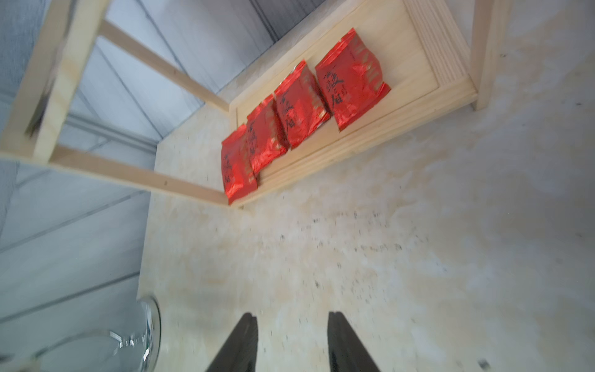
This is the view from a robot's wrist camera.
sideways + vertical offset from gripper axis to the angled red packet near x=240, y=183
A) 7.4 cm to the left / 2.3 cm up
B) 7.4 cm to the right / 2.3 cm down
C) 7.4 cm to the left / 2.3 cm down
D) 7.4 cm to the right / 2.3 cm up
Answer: C
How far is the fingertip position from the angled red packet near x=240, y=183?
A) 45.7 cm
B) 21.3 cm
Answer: B
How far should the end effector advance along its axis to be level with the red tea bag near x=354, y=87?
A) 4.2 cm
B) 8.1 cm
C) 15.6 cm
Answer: C
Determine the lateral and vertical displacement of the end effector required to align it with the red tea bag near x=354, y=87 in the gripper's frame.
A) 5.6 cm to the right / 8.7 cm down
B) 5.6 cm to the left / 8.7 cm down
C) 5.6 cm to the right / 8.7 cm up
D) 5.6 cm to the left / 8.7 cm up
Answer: C
